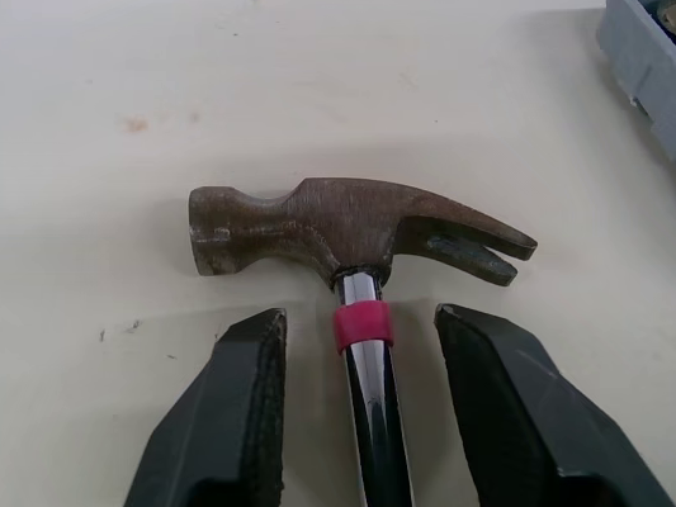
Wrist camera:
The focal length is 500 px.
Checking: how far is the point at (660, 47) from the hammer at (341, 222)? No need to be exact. approx 0.10 m
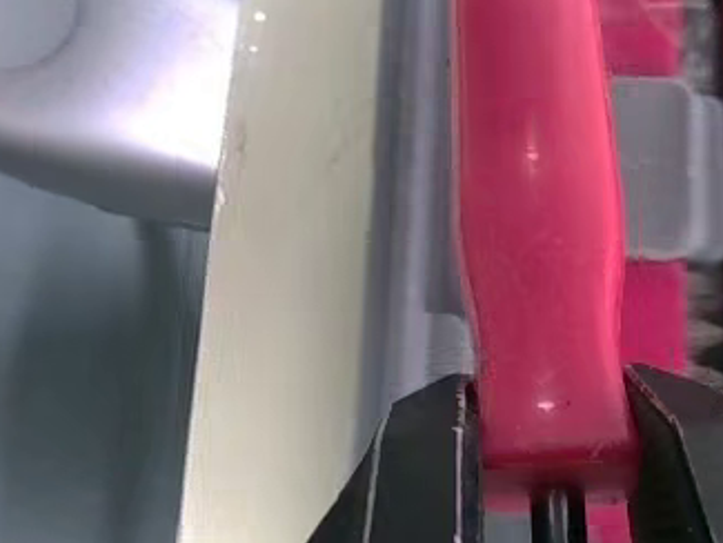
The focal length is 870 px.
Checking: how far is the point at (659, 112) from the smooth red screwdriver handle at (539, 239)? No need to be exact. approx 0.06 m
